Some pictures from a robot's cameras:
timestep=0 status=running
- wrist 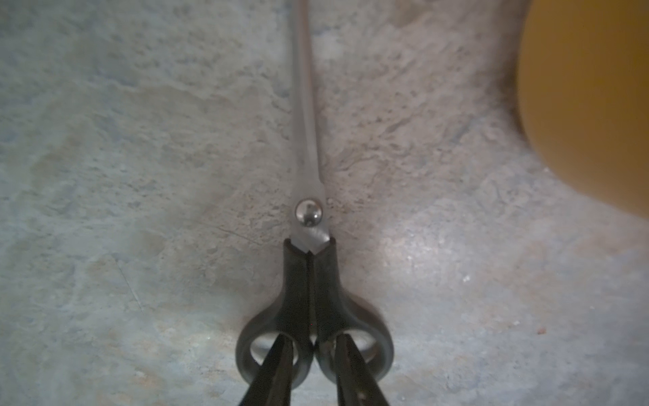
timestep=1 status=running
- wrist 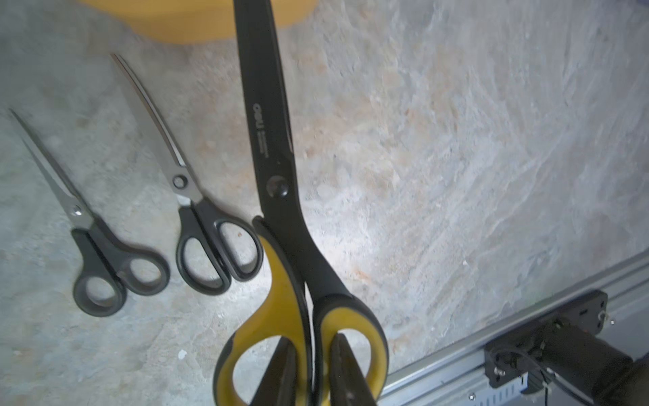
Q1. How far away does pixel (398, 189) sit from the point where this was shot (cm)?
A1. approx. 21.1 cm

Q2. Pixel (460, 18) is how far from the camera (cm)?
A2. approx. 18.6 cm

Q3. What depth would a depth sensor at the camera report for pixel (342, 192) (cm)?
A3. approx. 19.8 cm

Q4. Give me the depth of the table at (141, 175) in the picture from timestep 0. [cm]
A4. approx. 7.4 cm

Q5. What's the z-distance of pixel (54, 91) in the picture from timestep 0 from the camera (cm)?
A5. approx. 6.6 cm

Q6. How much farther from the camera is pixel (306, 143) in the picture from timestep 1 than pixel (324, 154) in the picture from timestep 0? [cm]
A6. 11.2 cm

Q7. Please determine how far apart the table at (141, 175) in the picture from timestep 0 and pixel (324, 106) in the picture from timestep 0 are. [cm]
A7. approx. 6.2 cm

